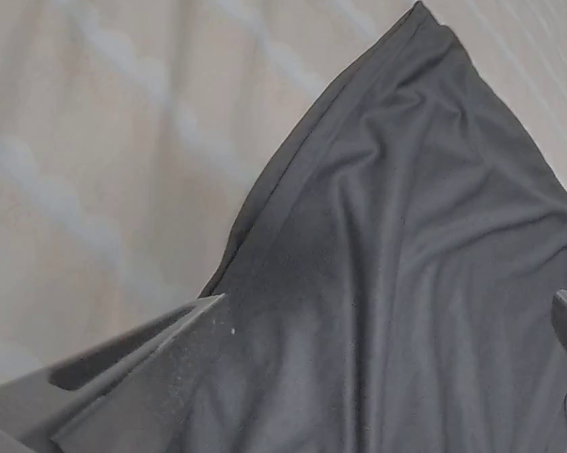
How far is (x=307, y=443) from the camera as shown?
206mm

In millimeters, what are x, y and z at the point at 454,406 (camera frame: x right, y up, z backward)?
(126, -153, -258)

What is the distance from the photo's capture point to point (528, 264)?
1.003 feet

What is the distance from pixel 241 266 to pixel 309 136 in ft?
0.277

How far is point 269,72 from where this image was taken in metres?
0.204

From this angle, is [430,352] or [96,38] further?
[430,352]

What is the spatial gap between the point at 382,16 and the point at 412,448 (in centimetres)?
33.8

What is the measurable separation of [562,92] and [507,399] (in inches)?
16.57

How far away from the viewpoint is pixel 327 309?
21.3cm

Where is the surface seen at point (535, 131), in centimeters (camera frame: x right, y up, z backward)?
(29.3, 10.1, -33.0)

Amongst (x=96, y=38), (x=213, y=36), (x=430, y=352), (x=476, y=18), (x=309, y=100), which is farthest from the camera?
(x=476, y=18)

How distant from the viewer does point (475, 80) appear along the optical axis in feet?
0.906

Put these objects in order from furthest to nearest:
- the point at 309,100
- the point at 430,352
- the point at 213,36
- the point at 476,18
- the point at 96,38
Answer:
the point at 476,18, the point at 430,352, the point at 309,100, the point at 213,36, the point at 96,38

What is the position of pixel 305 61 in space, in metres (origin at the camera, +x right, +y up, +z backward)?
(0.011, 0.107, -0.214)

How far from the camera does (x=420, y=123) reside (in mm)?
244

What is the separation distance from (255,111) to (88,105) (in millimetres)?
90

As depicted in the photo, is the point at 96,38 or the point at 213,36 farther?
the point at 213,36

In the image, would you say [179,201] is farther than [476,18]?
No

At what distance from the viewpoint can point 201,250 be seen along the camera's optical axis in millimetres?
191

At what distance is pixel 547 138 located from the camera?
34.3cm

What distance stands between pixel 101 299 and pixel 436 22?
320mm

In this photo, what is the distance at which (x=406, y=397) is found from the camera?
0.781 ft

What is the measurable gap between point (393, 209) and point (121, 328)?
175 mm
